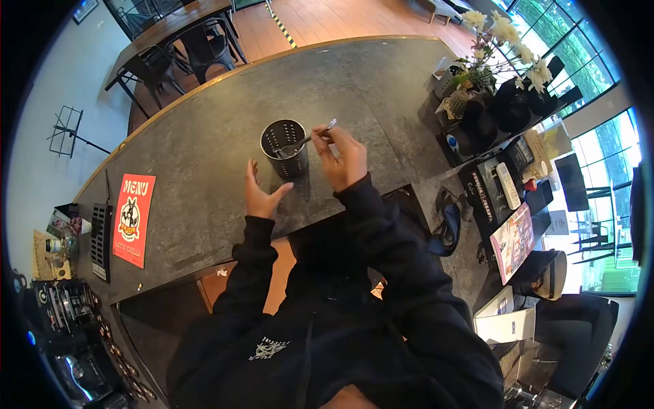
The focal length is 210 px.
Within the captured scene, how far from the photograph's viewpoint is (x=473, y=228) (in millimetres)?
507

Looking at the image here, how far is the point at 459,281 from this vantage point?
498mm

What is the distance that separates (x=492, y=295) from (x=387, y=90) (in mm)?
746

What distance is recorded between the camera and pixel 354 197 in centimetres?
31.7

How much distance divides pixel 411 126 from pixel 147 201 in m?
0.85

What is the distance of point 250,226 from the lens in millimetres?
391

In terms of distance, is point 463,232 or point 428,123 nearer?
point 463,232

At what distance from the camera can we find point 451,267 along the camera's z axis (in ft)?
1.64

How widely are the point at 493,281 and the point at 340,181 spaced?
0.61 metres

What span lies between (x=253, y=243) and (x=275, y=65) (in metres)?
0.58

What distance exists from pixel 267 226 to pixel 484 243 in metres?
0.61

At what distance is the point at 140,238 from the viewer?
1.518ft

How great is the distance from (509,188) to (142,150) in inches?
45.21

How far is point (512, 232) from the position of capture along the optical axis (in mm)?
401

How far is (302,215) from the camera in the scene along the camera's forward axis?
0.50 metres

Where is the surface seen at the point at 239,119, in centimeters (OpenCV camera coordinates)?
(-25.5, -27.2, 52.9)

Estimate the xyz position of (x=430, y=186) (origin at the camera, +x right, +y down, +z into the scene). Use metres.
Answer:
(0.286, -0.073, 0.523)

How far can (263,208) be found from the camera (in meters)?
0.39

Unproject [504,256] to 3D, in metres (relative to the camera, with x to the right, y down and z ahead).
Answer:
(0.472, 0.115, 0.397)
